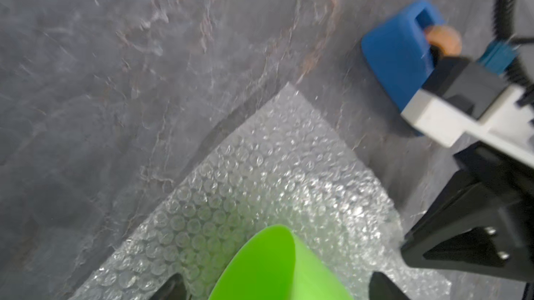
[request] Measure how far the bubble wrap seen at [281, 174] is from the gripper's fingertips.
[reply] ~4.2 inches
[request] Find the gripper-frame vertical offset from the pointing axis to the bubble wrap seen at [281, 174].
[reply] 0.9 inches down
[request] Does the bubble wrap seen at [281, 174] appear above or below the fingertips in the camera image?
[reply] above
